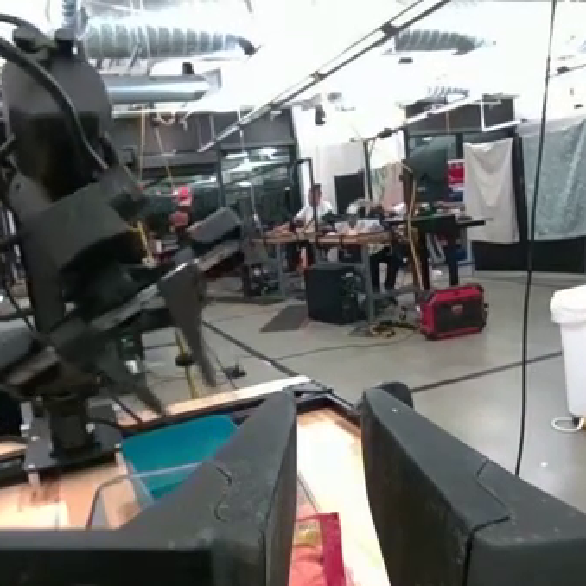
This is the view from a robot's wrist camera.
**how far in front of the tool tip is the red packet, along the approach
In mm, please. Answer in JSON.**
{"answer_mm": 150}

